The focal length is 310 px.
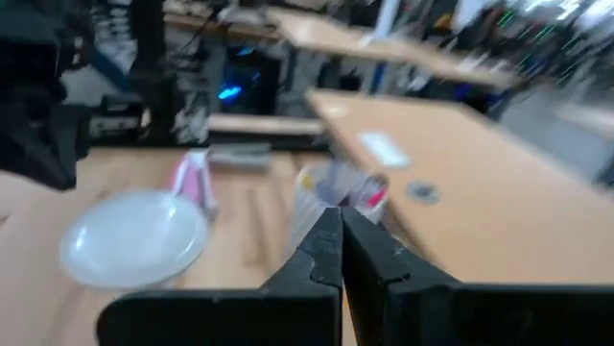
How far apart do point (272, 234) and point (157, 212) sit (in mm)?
269

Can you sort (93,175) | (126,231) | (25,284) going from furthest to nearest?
(93,175)
(25,284)
(126,231)

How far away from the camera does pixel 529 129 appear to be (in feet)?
10.95

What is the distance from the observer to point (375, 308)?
0.06 meters

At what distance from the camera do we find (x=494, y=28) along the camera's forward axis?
3.33m

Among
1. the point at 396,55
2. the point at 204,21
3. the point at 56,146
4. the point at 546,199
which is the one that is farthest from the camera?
the point at 396,55

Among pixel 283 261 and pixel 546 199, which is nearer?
pixel 283 261

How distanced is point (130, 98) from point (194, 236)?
0.18 m

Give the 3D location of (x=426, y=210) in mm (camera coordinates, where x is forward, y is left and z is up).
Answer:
(632, -246, -79)

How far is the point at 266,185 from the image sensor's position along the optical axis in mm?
599

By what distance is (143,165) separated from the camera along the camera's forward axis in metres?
0.58

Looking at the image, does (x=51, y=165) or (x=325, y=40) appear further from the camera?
(x=325, y=40)

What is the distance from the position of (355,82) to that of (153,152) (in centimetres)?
253.5

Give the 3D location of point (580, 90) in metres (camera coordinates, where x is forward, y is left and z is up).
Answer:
(3.332, -2.985, 0.868)

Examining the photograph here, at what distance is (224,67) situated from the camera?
2341 millimetres

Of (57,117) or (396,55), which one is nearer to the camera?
(57,117)

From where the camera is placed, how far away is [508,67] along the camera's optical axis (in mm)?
3183

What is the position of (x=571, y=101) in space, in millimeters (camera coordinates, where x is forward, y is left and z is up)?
(3348, -2896, 757)

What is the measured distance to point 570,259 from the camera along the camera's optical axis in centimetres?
57.9

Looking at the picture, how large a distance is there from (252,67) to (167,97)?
1.96m

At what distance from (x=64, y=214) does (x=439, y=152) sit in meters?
0.89

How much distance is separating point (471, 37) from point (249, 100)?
8.547ft

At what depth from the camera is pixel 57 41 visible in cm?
24.6
